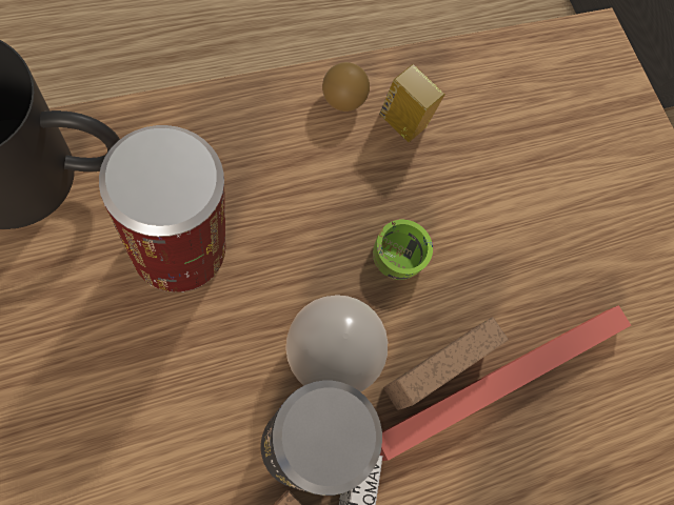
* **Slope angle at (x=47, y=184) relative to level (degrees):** 90 degrees
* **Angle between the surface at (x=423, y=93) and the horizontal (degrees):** 0 degrees
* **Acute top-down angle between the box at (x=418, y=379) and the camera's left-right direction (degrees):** 33 degrees
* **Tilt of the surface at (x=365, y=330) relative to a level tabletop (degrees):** 26 degrees
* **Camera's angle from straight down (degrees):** 21 degrees
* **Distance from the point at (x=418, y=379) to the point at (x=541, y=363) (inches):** 4 in
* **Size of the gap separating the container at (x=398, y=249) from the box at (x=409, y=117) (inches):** 3 in
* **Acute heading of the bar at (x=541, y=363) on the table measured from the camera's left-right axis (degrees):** 27 degrees
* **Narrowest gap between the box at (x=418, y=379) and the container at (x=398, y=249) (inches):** 2 in
